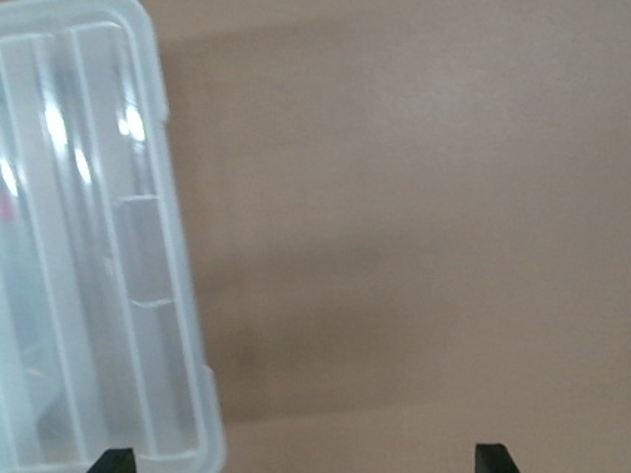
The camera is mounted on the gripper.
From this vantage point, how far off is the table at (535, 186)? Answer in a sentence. In this image, the depth of the table at (535, 186) is roughly 58.1 centimetres.
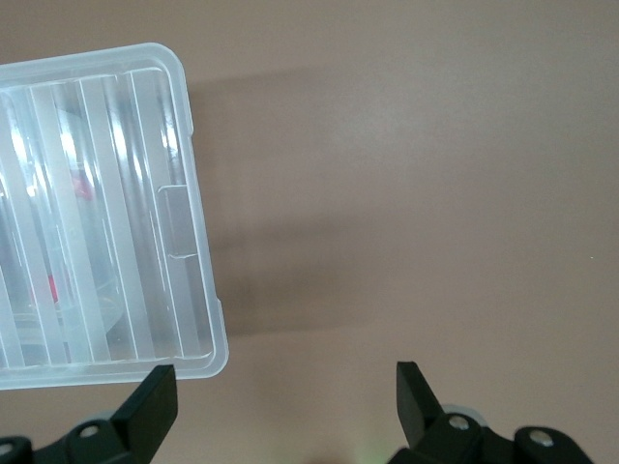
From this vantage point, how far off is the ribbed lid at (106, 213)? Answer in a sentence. In this image, the depth of the ribbed lid at (106, 213) is roughly 47.5 centimetres.
